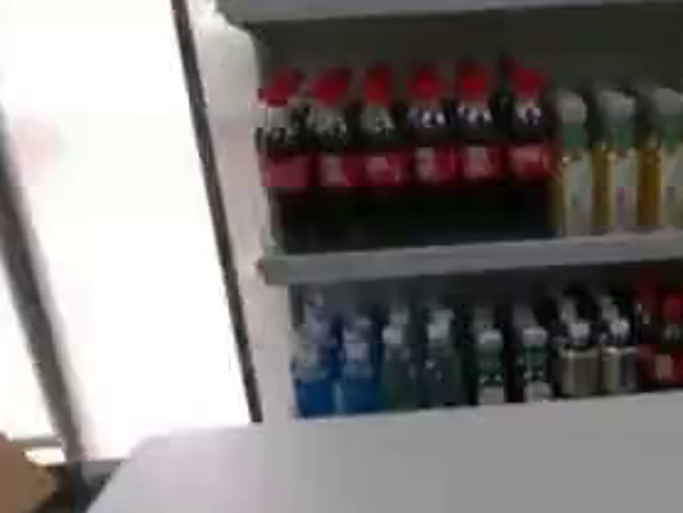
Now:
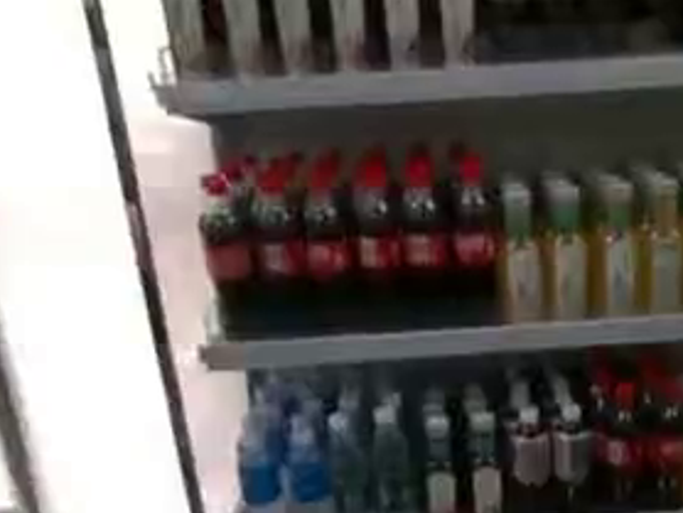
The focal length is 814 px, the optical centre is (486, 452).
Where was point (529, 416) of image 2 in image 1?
[579, 330]
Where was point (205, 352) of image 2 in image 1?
[262, 266]
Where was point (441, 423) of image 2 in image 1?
[493, 338]
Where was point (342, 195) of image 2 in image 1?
[397, 107]
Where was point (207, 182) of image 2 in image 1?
[263, 95]
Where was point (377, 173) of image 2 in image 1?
[430, 85]
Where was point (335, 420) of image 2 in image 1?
[389, 335]
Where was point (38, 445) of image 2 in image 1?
[74, 372]
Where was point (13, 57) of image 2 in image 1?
out of view
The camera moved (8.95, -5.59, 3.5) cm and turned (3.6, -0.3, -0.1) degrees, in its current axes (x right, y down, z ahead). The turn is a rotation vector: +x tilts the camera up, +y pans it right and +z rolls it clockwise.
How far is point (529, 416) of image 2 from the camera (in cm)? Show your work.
Match in image 1: (579, 330)
Lens distortion: small
Corrected for the turn = (579, 330) rotated by (-3.6, 0.3, 0.1) degrees = (583, 382)
Shift in x = 583 - 529 = 54 px
Pixels from centre = 583 - 486 = 97 px
Depth = (focal length * move right - pixels from centre * move ahead) / shift = (814 * 8.95 - 97 * 3.5) / 54 = (7285.3 - 339.5) / 54 = 6945.8 / 54 = 128.6 cm
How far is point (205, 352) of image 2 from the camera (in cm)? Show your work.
Match in image 1: (262, 266)
Lens distortion: small
Corrected for the turn = (262, 266) rotated by (-3.6, 0.3, 0.1) degrees = (270, 319)
Shift in x = 270 - 205 = 65 px
Pixels from centre = 270 - 486 = -216 px
Depth = (focal length * move right - pixels from centre * move ahead) / shift = (814 * 8.95 - (-216) * 3.5) / 65 = (7285.3 - (-756)) / 65 = 8041.3 / 65 = 123.7 cm
